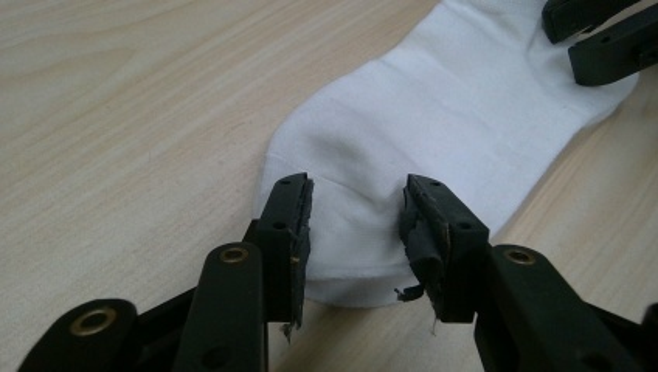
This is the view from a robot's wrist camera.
From the lens, the sock at (433, 132) is about 12.4 cm away.
Of the two, point (424, 332) and point (447, 31), the one nearest the camera is point (424, 332).
Along the camera's viewing axis, point (561, 290) is 5.8 cm out.
The vector from point (447, 31) to the sock at (433, 132) has a length of 6.3 cm.
The z-distance from the camera to point (528, 261) is 6.6 cm.
Point (269, 177) has a depth from the camera of 10.9 cm.
From the lens, point (86, 186) is about 11.4 cm away.
